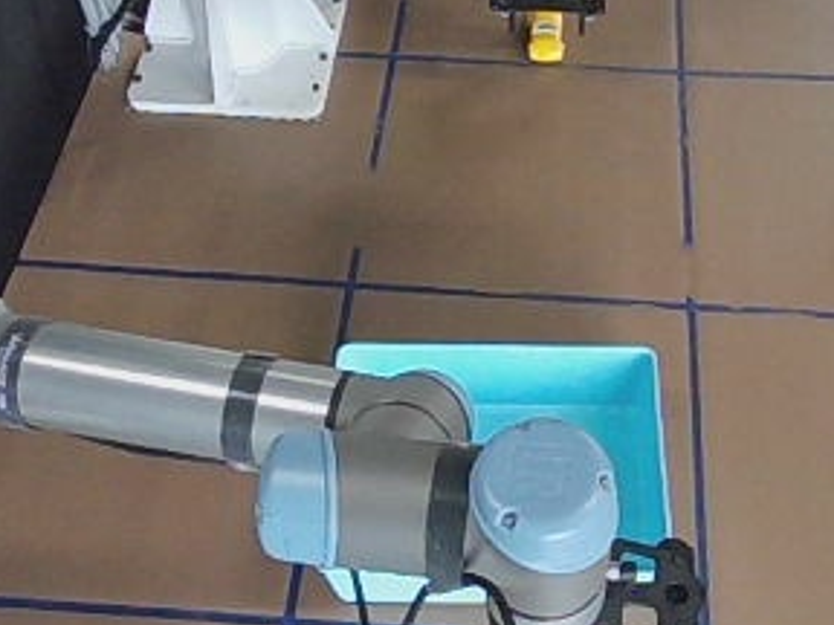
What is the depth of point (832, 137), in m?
1.397
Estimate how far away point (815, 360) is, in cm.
119.7
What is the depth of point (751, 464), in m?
1.121
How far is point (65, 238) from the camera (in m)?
1.296
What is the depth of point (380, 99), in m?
1.436
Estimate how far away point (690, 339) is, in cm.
121.4
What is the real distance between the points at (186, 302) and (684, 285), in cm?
58.3
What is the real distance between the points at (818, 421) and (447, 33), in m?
0.753
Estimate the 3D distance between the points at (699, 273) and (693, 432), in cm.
21.5
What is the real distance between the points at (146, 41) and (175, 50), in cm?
4.8
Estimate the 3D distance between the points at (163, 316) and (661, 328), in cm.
57.2
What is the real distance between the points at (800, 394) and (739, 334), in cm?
9.8
